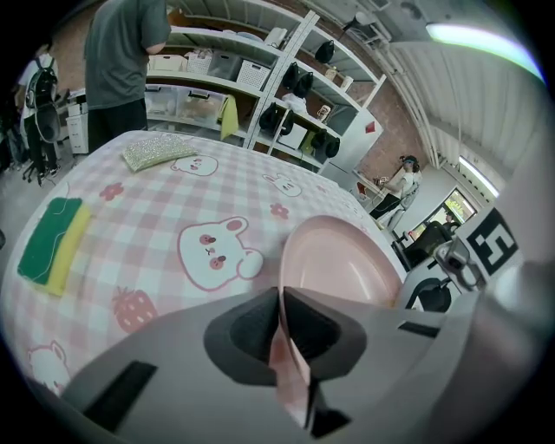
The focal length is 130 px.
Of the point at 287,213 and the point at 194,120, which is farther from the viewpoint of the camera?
the point at 194,120

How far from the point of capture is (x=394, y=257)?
314 mm

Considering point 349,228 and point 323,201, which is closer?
point 349,228

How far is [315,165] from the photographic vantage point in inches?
61.00

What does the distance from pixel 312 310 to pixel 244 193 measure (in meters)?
0.179

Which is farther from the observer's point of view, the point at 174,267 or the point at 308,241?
the point at 308,241

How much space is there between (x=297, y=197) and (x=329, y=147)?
147.6 centimetres

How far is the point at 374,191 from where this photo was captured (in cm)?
212.4

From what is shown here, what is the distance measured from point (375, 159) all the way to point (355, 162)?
1184mm

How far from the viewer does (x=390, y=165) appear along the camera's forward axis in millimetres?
2336

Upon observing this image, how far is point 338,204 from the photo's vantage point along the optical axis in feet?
1.164

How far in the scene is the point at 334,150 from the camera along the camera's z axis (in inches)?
52.97

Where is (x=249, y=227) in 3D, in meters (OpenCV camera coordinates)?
(-0.034, 0.006, 0.159)

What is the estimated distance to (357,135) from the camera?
129.5 centimetres

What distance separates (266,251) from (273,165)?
26.2 cm

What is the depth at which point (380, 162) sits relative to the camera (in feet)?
7.435

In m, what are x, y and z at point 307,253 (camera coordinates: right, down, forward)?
(0.038, 0.039, 0.158)

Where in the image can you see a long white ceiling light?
(486, 39)
